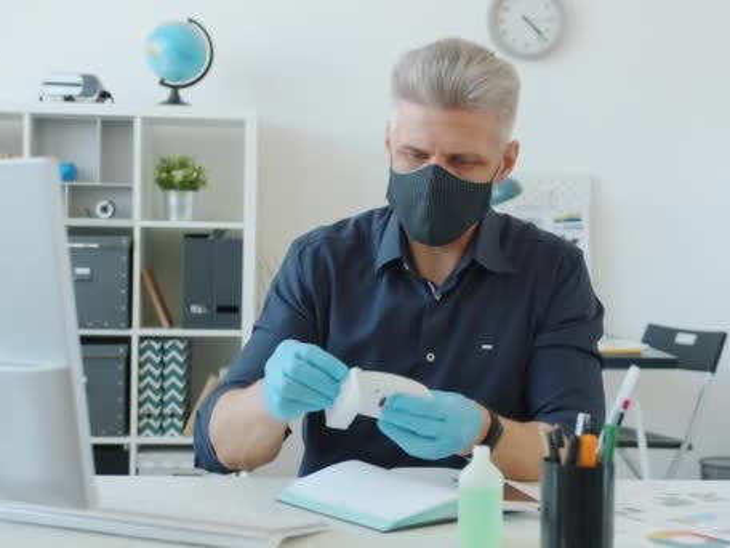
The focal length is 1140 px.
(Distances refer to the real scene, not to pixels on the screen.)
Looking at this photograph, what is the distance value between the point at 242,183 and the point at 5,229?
2.93 meters

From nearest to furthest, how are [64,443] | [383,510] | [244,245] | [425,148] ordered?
1. [64,443]
2. [383,510]
3. [425,148]
4. [244,245]

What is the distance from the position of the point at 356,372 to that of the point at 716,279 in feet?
10.0

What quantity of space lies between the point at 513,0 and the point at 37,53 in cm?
168

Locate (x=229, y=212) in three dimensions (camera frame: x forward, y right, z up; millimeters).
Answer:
(4020, -476, 217)

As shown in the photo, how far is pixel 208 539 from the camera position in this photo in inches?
48.8

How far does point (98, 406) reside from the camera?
365 cm

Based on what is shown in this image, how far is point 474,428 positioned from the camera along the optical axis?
1510mm

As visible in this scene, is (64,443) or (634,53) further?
(634,53)

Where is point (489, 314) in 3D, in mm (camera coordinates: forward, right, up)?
(1833, 200, -66)

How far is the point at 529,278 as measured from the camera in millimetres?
1859

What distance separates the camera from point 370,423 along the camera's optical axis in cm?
175

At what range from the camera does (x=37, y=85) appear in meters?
3.93

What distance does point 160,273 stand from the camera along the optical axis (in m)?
4.00

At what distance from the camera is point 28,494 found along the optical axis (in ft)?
3.79

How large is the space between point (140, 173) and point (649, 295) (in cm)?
185

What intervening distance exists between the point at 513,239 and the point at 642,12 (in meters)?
2.47

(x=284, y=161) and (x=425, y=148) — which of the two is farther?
(x=284, y=161)

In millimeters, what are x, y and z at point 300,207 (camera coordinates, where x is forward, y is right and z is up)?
(4036, -229, 235)

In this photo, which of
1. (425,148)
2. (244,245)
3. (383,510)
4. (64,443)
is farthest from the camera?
(244,245)

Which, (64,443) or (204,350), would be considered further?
(204,350)

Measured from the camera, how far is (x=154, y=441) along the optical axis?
3.67 m

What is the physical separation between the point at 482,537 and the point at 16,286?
20.7 inches
